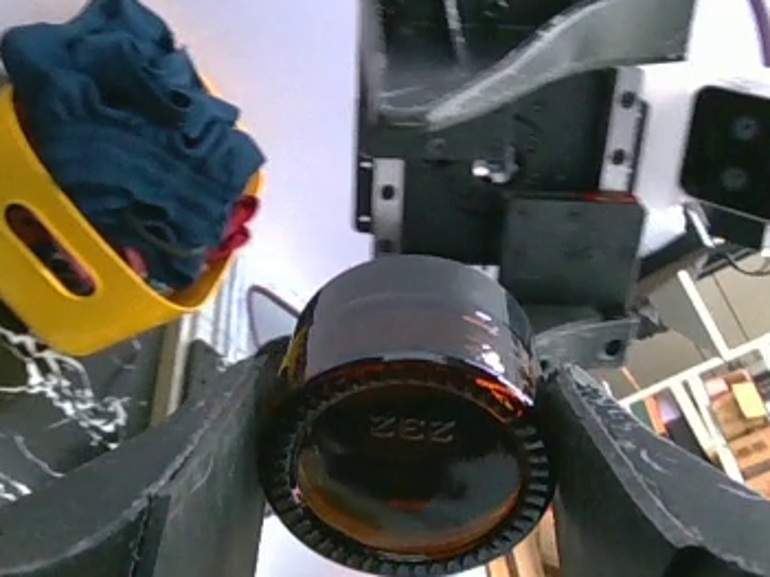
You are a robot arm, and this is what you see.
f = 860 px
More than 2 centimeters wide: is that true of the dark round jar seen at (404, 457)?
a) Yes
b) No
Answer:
a
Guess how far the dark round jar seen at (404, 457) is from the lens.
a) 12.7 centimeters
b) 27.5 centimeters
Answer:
a
